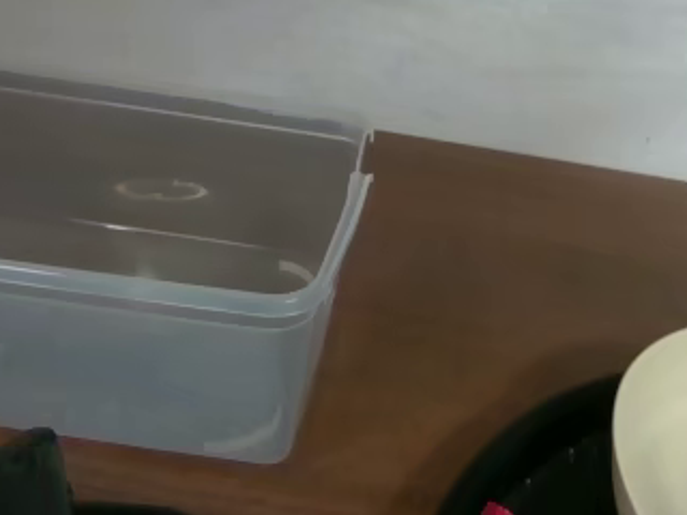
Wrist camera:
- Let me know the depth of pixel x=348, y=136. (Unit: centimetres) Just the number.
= 38.1
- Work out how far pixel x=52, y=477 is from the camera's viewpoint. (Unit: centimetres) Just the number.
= 9.8
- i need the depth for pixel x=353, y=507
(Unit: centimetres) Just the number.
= 29.6
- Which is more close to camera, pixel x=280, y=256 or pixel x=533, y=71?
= pixel x=280, y=256
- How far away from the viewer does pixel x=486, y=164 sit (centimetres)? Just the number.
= 58.3
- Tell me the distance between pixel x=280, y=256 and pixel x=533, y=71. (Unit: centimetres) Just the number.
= 28.2
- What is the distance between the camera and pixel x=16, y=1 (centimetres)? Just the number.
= 63.6
